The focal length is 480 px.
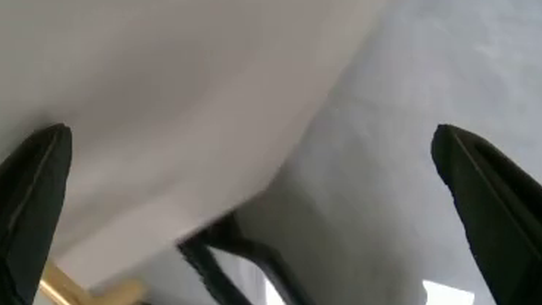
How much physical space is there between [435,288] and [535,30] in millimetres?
368

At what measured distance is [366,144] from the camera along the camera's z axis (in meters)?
0.692

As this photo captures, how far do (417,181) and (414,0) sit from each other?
24.6 cm

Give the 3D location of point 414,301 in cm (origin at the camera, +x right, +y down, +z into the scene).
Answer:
(20.2, 21.2, 70.7)

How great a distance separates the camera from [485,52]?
663 mm

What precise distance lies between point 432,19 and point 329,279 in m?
0.399

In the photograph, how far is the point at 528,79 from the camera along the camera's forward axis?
2.157ft

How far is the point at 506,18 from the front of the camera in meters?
0.655

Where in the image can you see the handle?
(82, 304)

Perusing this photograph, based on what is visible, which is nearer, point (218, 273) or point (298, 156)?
point (218, 273)

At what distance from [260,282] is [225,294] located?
3.9 centimetres

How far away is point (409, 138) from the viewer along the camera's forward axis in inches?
26.76

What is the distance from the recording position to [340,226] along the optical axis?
715 mm

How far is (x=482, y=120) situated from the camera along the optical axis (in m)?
0.669

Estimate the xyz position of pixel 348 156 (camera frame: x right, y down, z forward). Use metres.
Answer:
(0.109, 0.005, 0.699)

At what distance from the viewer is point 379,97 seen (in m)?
0.684
